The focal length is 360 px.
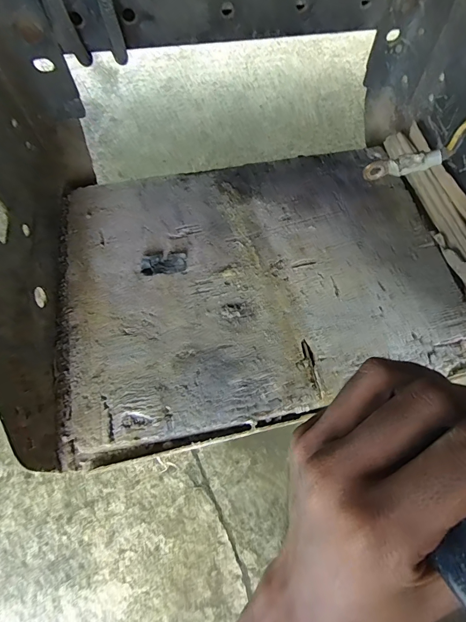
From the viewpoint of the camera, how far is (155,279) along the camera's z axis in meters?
0.305

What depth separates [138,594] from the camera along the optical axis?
1.796 feet

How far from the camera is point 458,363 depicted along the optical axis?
27.2 cm

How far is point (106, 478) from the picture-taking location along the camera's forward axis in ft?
2.010

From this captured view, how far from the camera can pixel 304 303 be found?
0.962 ft

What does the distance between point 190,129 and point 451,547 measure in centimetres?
111.6

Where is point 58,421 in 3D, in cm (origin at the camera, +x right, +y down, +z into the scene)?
(-11.8, 7.5, 25.5)

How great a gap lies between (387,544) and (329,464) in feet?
0.101

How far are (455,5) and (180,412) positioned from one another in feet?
1.320

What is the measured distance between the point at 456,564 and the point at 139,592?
1.916 ft

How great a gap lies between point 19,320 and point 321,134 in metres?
1.032

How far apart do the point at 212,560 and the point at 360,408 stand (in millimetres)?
540

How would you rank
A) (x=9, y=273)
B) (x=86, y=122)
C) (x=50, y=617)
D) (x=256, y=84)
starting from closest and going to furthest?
(x=9, y=273) → (x=50, y=617) → (x=86, y=122) → (x=256, y=84)

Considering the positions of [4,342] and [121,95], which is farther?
[121,95]

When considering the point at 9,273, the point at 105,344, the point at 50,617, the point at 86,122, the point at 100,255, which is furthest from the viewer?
the point at 86,122

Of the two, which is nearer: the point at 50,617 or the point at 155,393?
the point at 155,393

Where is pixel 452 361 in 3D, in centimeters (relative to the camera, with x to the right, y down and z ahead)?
(17.4, 4.0, 27.2)

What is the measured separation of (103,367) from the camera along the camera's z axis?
0.271m

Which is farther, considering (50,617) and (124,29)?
(50,617)

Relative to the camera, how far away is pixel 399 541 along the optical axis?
113 mm

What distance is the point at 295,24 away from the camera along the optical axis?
317 mm

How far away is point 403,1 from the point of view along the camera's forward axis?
0.991 feet

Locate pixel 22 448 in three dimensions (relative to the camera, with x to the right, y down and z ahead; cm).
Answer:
(-11.7, 7.7, 21.3)
